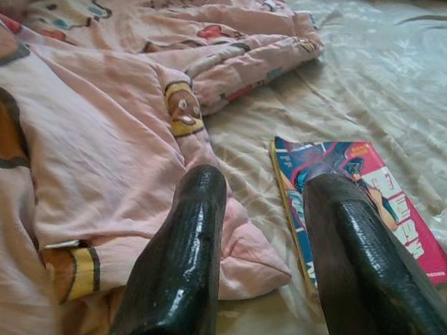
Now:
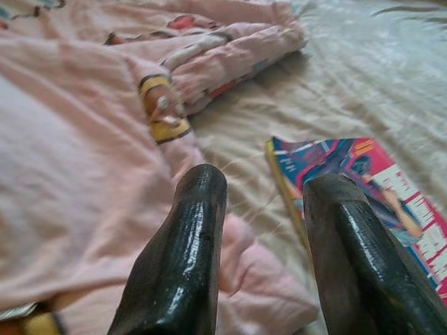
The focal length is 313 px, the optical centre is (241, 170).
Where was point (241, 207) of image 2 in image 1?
[241, 194]
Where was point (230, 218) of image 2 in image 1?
[230, 201]
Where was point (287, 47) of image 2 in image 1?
[302, 57]
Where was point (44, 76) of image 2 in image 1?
[92, 80]
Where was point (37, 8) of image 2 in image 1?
[89, 19]
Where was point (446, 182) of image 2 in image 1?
[433, 185]
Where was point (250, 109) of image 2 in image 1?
[261, 112]
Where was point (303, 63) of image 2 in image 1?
[317, 71]
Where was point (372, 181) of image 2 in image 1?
[360, 180]
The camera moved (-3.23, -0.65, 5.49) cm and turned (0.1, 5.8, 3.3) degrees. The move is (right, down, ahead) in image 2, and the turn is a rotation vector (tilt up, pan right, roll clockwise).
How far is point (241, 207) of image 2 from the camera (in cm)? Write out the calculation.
Same point in image 1: (241, 194)
Lens distortion: small
Corrected for the turn = (241, 194) rotated by (-0.1, -5.8, -3.3) degrees = (211, 196)
Shift in x = 211 - 241 = -30 px
Pixels from centre = 211 - 241 = -30 px
Depth = (focal length * move right - pixels from centre * move ahead) / shift = (313 * (-3.23) - (-30) * 5.49) / (-30) = (-1010.99 - (-164.7)) / (-30) = -846.29 / (-30) = 28.2 cm
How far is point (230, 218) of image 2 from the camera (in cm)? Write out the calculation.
Same point in image 1: (230, 201)
Lens distortion: small
Corrected for the turn = (230, 201) rotated by (-0.1, -5.8, -3.3) degrees = (200, 203)
Shift in x = 200 - 230 = -30 px
Pixels from centre = 200 - 241 = -41 px
Depth = (focal length * move right - pixels from centre * move ahead) / shift = (313 * (-3.23) - (-41) * 5.49) / (-30) = (-1010.99 - (-225.09)) / (-30) = -785.9 / (-30) = 26.2 cm
